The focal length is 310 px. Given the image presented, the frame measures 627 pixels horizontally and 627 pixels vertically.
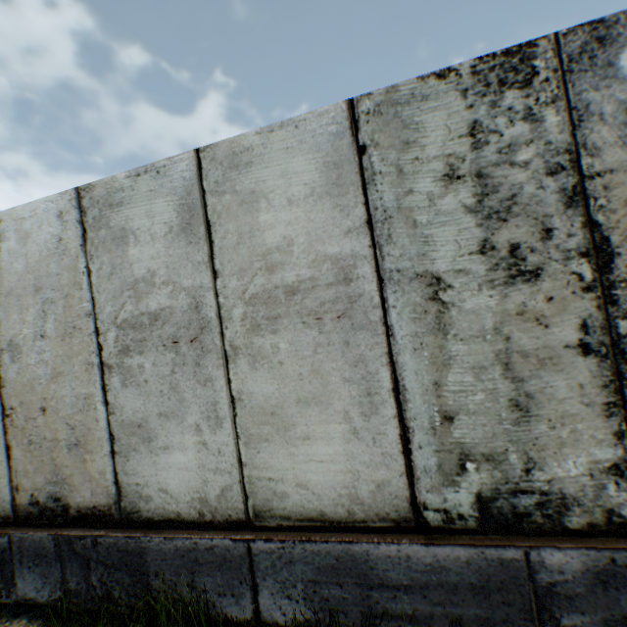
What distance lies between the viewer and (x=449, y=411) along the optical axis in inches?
79.4

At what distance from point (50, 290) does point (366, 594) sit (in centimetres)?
353

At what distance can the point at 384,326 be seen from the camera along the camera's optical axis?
6.94ft

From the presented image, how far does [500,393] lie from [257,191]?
215cm

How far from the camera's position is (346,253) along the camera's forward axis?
218cm

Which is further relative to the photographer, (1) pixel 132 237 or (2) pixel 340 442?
(1) pixel 132 237

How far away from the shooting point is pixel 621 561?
5.79ft

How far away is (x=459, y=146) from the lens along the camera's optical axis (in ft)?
6.55

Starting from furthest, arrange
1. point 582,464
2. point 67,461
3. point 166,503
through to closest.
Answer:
point 67,461, point 166,503, point 582,464

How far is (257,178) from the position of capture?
234 centimetres

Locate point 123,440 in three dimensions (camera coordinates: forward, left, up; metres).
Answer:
(2.64, 1.60, -1.07)

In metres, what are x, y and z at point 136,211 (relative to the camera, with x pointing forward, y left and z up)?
(2.61, 1.47, 0.85)

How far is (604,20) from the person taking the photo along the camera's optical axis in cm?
181

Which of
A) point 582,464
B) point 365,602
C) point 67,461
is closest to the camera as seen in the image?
point 582,464

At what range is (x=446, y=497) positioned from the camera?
2023mm

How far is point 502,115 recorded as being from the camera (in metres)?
1.94

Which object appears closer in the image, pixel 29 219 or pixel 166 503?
pixel 166 503

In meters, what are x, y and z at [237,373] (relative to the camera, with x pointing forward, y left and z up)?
(2.38, 0.58, -0.46)

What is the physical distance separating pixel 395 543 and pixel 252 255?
2.21 metres

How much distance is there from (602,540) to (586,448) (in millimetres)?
523

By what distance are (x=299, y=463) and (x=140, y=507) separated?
1.48 metres

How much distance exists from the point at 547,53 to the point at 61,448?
4.69 meters

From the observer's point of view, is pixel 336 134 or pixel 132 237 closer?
pixel 336 134
